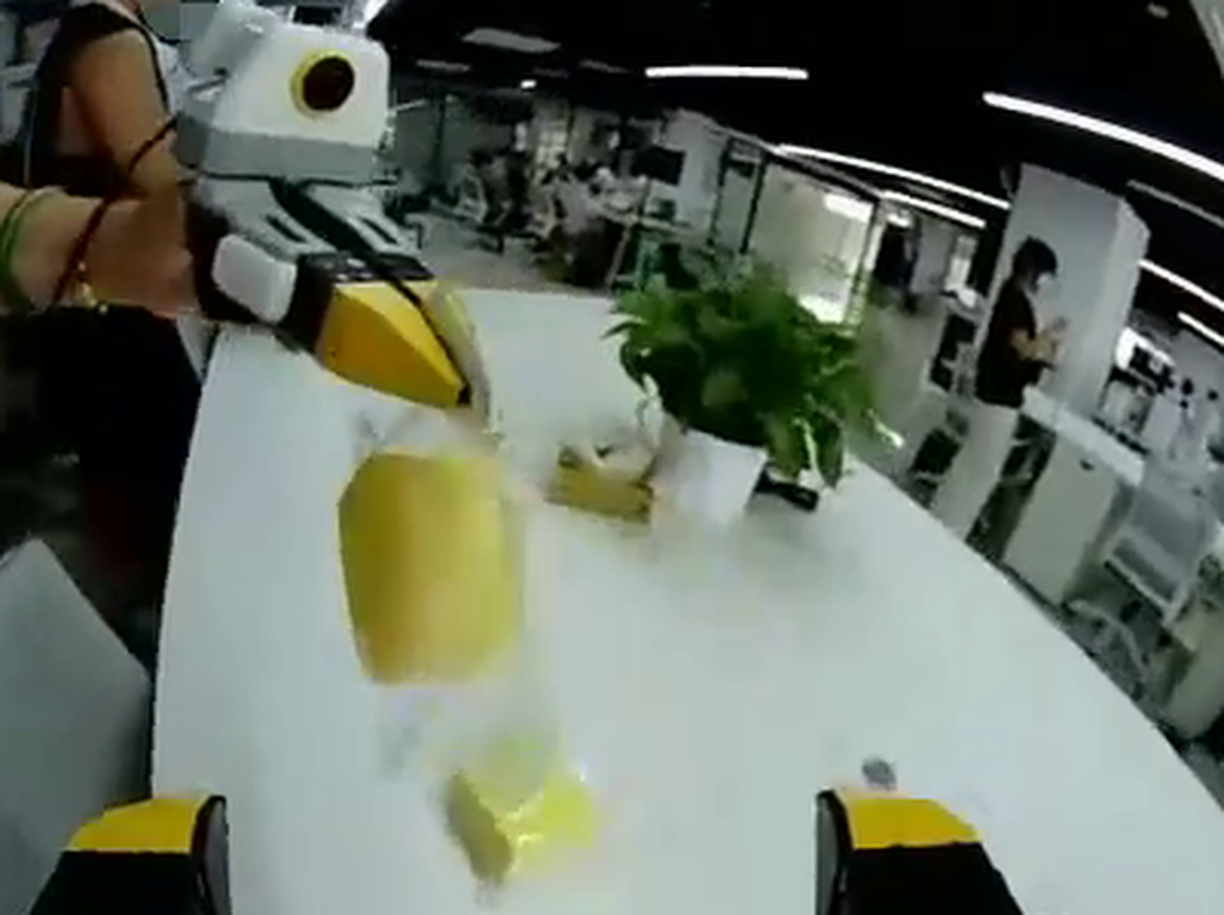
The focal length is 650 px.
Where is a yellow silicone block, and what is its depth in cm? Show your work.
Position in the image: (428, 523)
Edges: (424, 456), (436, 678)
Size in pixels = √((436 − 424)² + (678 − 456)²) = 222 px
True size ≈ 6.6 cm
Distance = focal length × true size / size in pixels = 650 × 6.6 / 222 = 19.3 cm
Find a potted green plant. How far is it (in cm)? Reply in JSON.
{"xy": [758, 379], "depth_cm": 70.6}
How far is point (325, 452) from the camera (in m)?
0.840
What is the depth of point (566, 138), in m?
5.203
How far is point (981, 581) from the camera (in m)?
0.847
